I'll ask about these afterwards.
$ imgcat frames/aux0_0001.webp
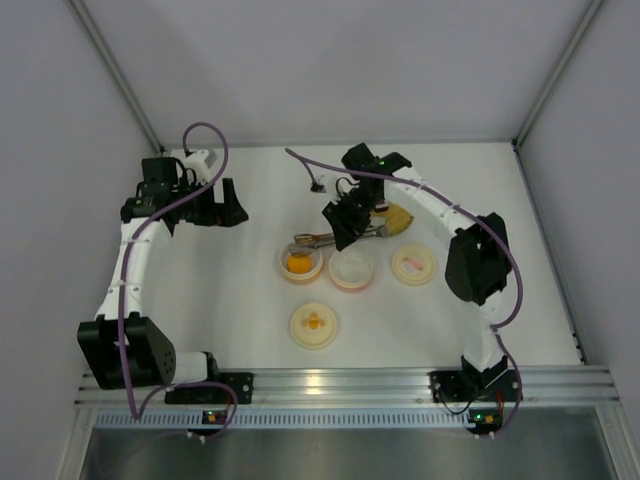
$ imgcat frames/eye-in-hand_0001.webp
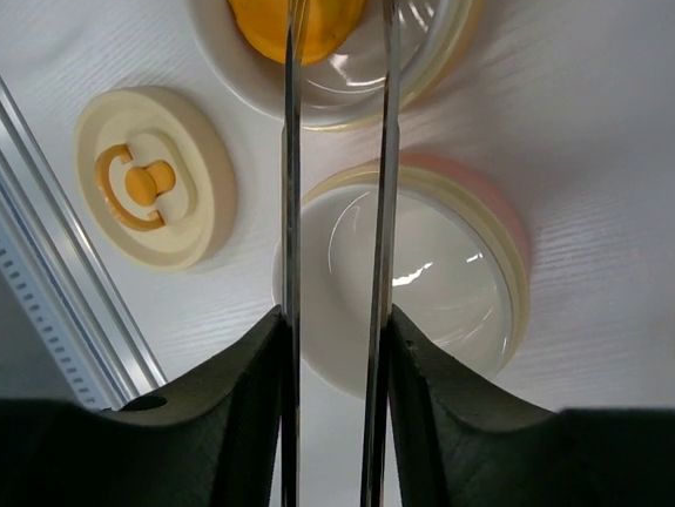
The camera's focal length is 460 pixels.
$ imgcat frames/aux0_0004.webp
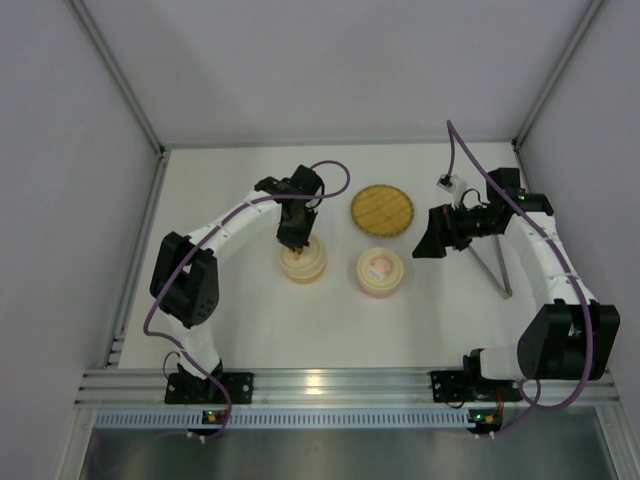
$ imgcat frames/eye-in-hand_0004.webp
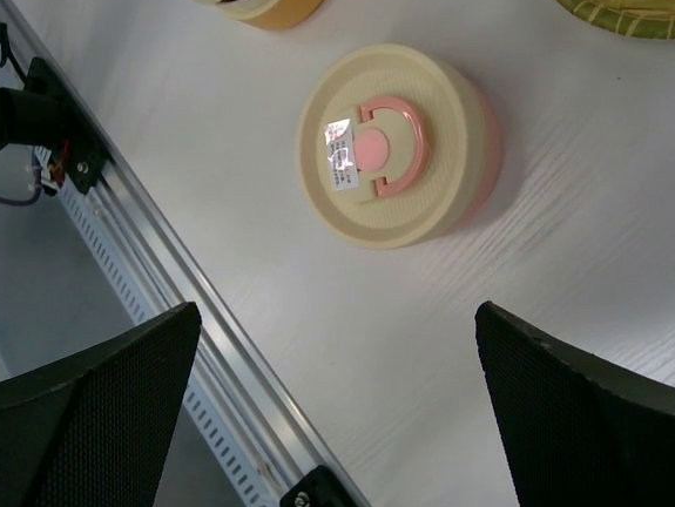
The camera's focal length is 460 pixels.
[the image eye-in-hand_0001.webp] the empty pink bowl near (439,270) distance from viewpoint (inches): 8.9
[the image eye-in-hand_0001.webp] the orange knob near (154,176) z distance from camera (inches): 10.8
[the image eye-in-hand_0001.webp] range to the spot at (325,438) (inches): 12.7
